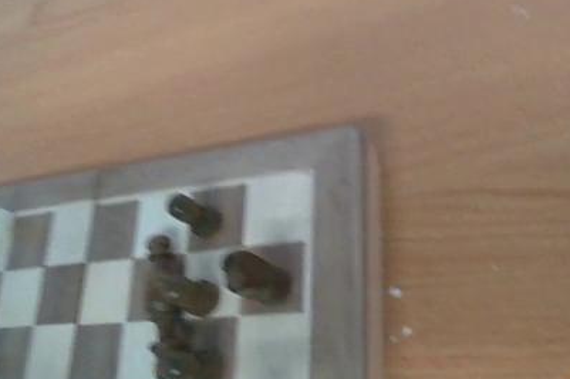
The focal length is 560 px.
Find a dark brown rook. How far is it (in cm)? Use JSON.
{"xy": [262, 281], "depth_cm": 21.1}
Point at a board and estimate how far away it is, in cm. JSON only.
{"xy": [63, 337], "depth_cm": 26.7}
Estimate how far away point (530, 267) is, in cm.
22.4
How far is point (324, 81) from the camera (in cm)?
28.9
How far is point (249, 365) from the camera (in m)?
0.228
